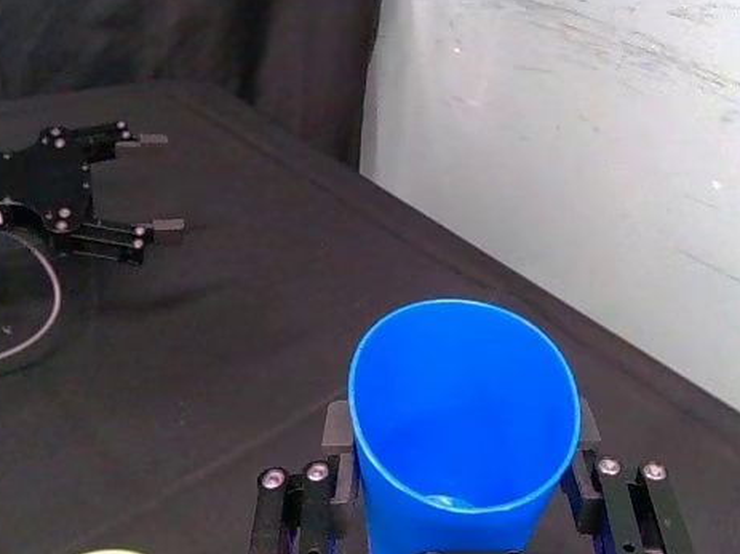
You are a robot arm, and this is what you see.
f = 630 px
Operator: Find the distance between point (416, 130) and the camera.
Robot: About 39.0 inches.
Operator: Find the distance between point (731, 342) and the camera.
Robot: About 26.7 inches.
Operator: Find the distance between point (620, 352) and the camera.
Robot: About 18.4 inches.
Operator: Find the distance between point (24, 459) and the camera.
Robot: About 14.3 inches.
Operator: Find the distance between point (152, 342) and the camera.
Robot: About 17.6 inches.
